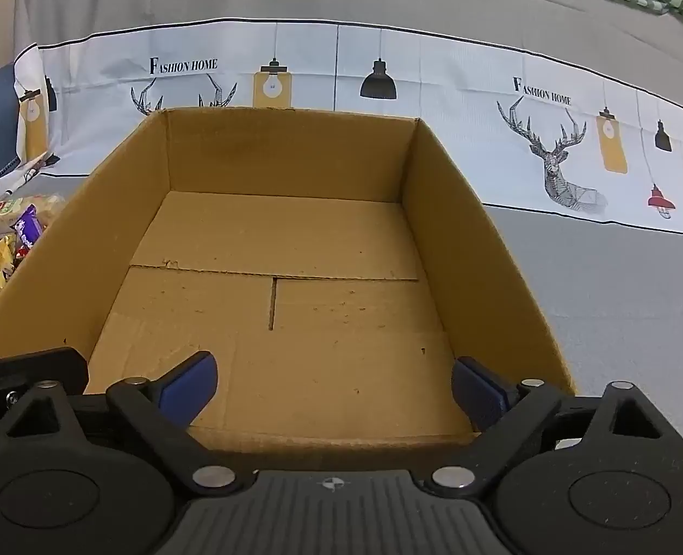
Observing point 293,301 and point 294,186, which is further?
point 294,186

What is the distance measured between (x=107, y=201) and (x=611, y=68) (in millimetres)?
852

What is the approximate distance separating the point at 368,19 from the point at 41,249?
574 mm

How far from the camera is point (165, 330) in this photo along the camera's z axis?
0.284 meters

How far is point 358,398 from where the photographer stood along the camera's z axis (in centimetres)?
26.3

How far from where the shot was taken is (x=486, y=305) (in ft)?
0.814

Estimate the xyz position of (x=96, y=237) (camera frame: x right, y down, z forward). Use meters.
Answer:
(-0.183, -0.029, 0.265)

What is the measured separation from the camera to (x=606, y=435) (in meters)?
0.062

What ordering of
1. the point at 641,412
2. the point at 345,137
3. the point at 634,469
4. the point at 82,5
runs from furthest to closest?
the point at 82,5 → the point at 345,137 → the point at 641,412 → the point at 634,469

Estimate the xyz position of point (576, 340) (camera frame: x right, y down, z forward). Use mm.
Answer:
(226, 62, 343)

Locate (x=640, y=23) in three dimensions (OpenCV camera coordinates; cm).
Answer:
(64.5, -53.4, 56.2)

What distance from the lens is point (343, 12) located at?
0.543 metres

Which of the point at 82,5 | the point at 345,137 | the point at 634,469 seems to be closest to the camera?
the point at 634,469

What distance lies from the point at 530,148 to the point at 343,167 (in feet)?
1.198

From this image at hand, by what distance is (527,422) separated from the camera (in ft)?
0.238

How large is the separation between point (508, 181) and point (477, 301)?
1.284 feet

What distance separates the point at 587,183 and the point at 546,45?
259mm

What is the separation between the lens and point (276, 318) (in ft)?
1.019

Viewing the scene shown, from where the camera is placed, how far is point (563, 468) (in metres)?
0.055

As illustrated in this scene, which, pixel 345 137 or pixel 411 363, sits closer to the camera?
pixel 411 363

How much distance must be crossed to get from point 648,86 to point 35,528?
0.986 meters

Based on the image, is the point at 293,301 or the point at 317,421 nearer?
the point at 317,421

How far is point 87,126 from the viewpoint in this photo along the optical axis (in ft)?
1.848
